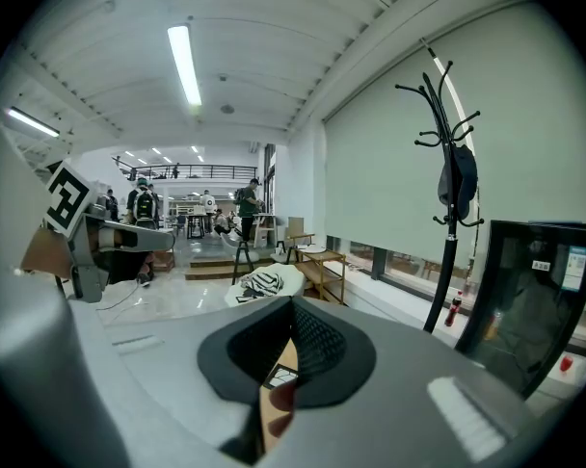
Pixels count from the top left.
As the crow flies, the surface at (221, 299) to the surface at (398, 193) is 209.1 cm.
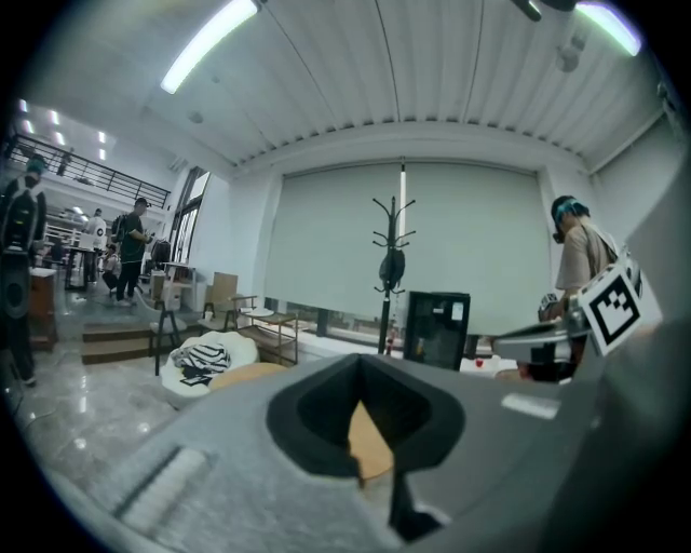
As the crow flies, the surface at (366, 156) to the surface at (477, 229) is 142.9 cm.
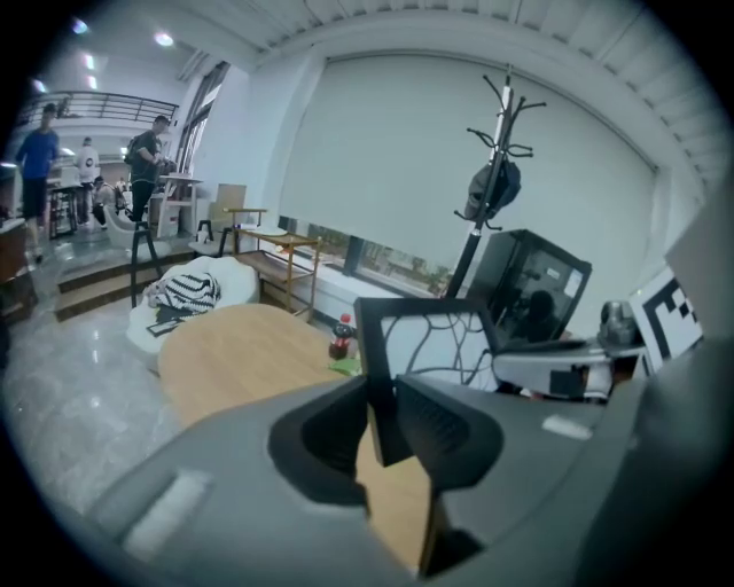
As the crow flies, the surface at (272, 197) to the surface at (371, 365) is 175.8 cm.
